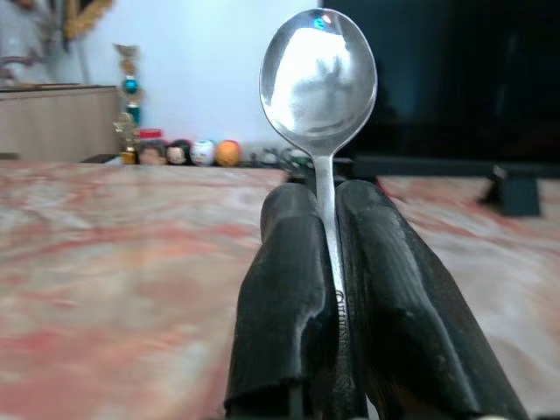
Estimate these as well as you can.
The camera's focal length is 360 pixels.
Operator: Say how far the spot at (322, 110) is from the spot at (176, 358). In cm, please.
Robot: 24.4cm
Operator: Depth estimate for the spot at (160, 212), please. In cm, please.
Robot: 57.9cm
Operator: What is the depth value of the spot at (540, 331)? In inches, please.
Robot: 12.7in
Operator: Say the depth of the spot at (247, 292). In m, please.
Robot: 0.065m
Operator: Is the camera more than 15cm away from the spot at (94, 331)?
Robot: Yes
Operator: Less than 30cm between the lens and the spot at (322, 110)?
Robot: Yes
